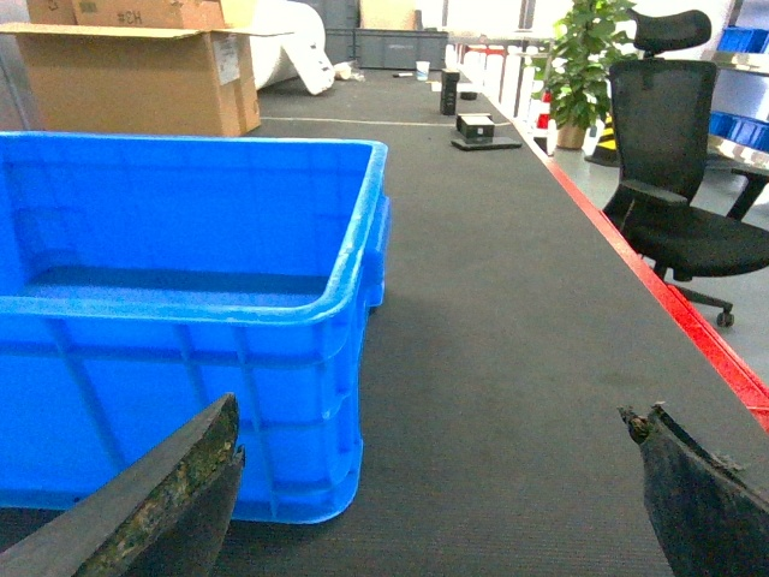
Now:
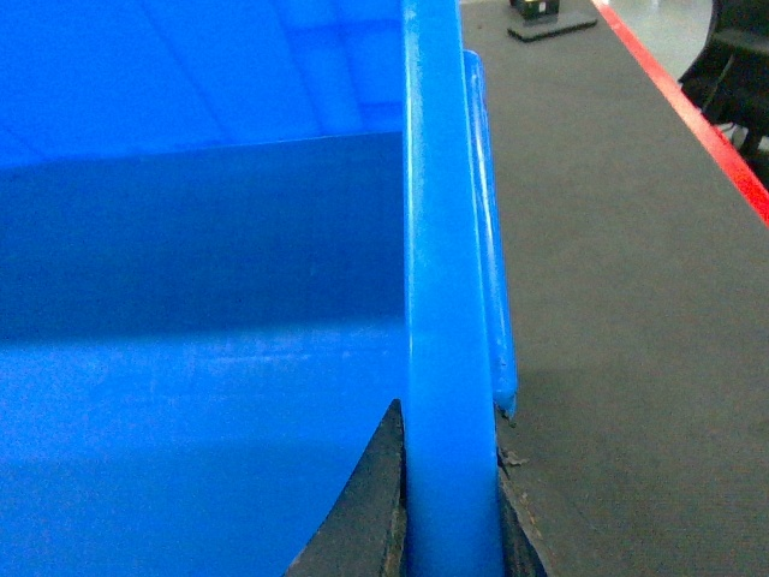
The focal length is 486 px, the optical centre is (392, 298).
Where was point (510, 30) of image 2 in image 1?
[453, 142]
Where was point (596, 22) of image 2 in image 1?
[521, 145]
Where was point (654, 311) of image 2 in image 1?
[533, 304]
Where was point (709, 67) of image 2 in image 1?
[618, 209]
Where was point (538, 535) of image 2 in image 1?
on the gripper
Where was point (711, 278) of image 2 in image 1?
[582, 290]
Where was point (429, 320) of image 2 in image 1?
moved
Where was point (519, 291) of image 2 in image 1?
[429, 285]
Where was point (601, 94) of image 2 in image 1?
[518, 185]
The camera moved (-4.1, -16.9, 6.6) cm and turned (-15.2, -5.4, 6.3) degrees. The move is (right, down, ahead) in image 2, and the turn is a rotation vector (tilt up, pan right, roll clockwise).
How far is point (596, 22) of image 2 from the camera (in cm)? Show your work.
In image 1: (521, 145)
Lens distortion: small
Corrected for the turn = (521, 145) rotated by (15.2, 5.4, -6.3) degrees = (565, -41)
Parallax in y = -41 - 22 = -63 px
Pixels from centre = -41 - 298 = -339 px
Depth = (focal length · move down - pixels from centre · move ahead) / parallax = (486 · (-16.9) - (-339) · 6.6) / (-63) = (-8213.4 - (-2237.4)) / (-63) = -5976 / (-63) = 94.9 cm
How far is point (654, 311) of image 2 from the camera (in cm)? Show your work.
In image 1: (533, 304)
Lens distortion: small
Corrected for the turn = (533, 304) rotated by (15.2, 5.4, -6.3) degrees = (583, 151)
Parallax in y = 151 - 311 = -160 px
Pixels from centre = 151 - 298 = -147 px
Depth = (focal length · move down - pixels from centre · move ahead) / parallax = (486 · (-16.9) - (-147) · 6.6) / (-160) = (-8213.4 - (-970.2)) / (-160) = -7243.2 / (-160) = 45.3 cm
